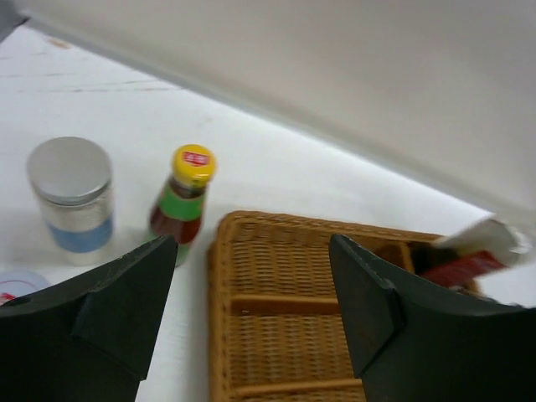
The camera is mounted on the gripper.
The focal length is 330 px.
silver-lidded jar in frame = YES
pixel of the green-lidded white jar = not visible
